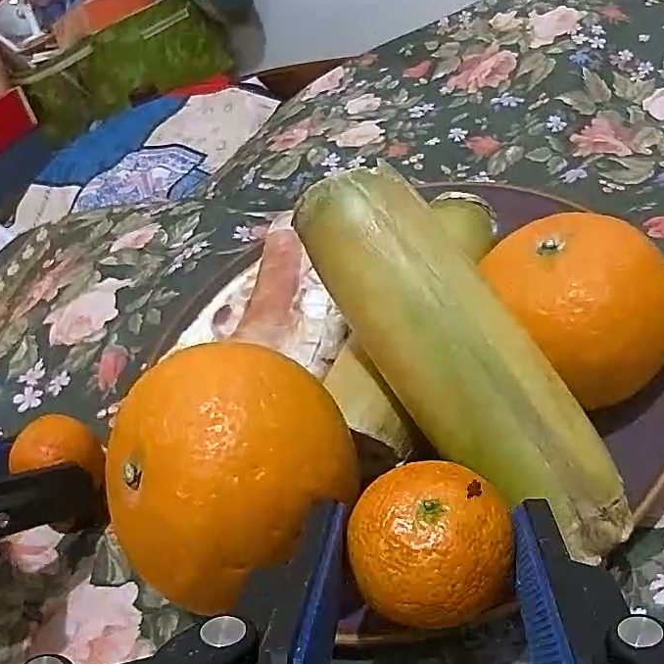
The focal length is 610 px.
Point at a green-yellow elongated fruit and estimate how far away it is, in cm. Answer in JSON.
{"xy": [460, 364], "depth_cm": 13.3}
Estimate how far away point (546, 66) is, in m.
0.43
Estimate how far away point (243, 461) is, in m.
0.12
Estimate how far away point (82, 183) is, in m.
0.82
